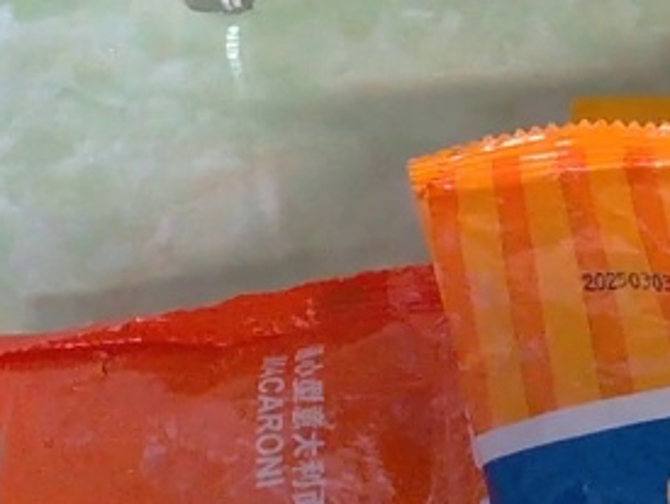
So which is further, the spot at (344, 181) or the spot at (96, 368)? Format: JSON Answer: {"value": "spot at (344, 181)"}
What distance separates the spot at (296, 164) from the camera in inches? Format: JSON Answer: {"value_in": 10.4}
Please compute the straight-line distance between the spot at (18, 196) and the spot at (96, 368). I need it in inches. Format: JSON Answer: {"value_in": 3.1}
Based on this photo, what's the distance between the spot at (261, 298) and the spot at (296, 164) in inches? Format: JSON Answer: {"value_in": 2.4}
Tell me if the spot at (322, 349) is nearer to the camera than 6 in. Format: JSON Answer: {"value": false}
